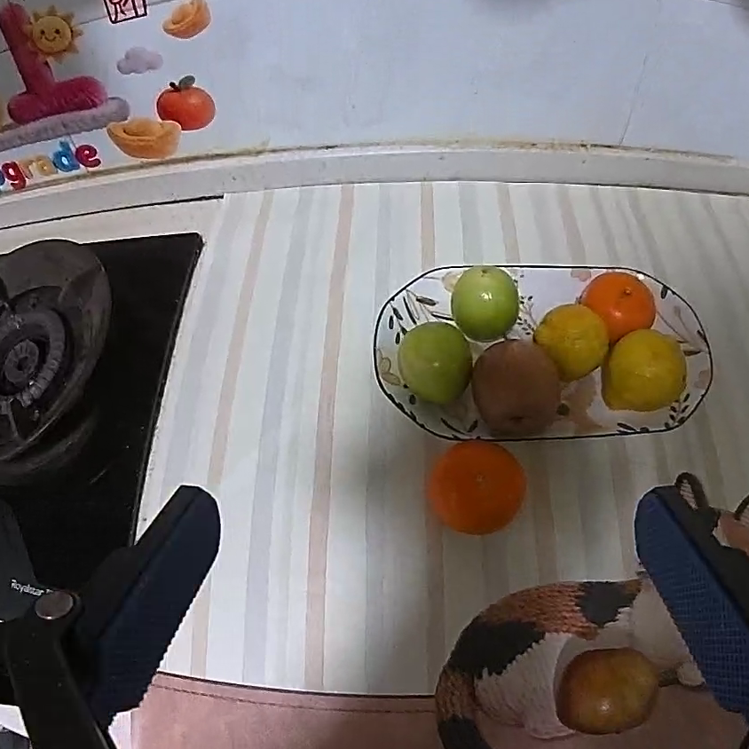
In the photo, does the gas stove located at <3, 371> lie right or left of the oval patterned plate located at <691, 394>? left
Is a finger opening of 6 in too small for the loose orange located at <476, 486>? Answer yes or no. no
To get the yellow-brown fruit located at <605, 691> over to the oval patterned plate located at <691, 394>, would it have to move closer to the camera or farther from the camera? farther
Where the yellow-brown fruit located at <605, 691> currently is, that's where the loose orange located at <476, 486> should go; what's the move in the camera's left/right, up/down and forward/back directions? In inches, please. right by 2.8 in; down by 4.4 in; back by 3.2 in
